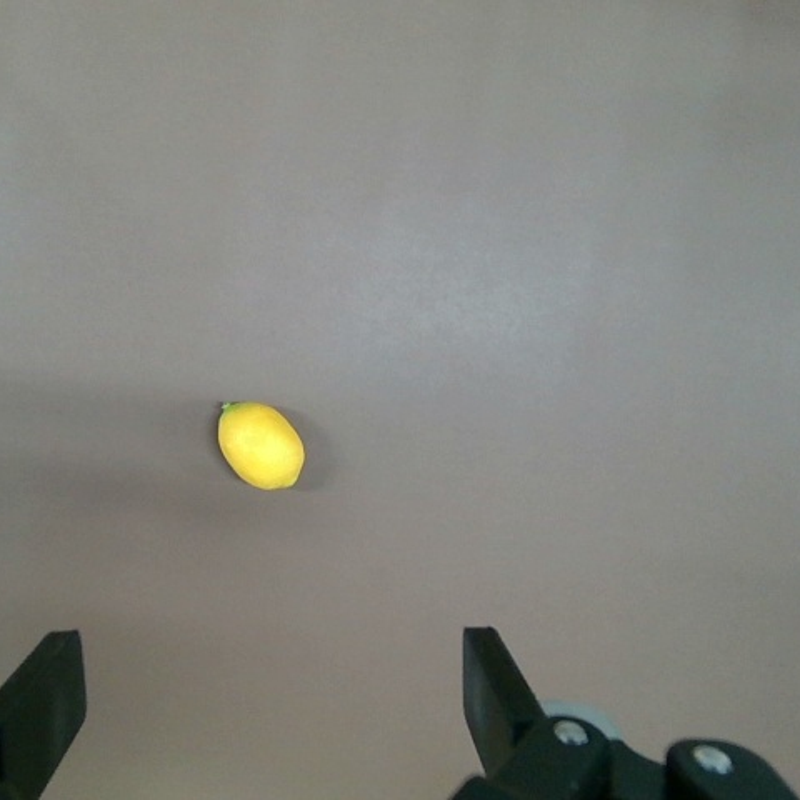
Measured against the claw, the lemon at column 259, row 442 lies left.
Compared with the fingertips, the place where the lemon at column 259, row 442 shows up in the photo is higher.
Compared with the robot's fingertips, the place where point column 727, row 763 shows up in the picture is lower.
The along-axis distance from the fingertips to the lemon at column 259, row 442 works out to 39.3 cm.
